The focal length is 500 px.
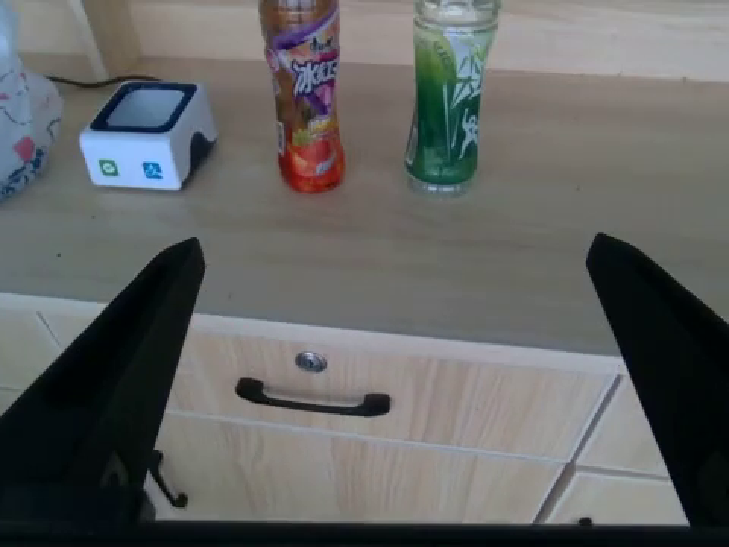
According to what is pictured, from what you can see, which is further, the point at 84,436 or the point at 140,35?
the point at 140,35

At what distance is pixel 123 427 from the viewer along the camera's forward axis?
3.18 inches

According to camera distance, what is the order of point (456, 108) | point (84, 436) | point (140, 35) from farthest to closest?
point (140, 35) → point (456, 108) → point (84, 436)

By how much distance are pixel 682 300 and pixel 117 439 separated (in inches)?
4.10

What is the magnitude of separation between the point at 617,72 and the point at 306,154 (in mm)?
442

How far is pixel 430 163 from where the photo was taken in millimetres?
452

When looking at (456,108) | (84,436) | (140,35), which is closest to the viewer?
(84,436)

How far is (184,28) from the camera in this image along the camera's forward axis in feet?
2.191

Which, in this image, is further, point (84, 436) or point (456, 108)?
point (456, 108)

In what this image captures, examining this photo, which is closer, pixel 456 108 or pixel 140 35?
pixel 456 108

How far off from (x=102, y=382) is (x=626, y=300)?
0.105 m

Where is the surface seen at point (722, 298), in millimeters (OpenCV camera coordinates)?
(265, 19, 364)

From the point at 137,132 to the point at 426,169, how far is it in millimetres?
272

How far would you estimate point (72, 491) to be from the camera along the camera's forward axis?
62 millimetres

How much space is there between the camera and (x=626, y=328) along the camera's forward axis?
0.107 m

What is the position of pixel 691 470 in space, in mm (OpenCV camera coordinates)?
(56, 34, 85)

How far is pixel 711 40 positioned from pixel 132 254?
691 millimetres

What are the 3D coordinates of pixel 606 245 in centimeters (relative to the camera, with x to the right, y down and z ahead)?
(5.8, -0.7, 11.8)

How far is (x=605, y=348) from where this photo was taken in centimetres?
34.4

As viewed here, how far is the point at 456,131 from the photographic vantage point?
42.8cm

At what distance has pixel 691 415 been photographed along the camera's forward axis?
3.33 inches

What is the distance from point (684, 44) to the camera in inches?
23.52

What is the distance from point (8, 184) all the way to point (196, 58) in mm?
331
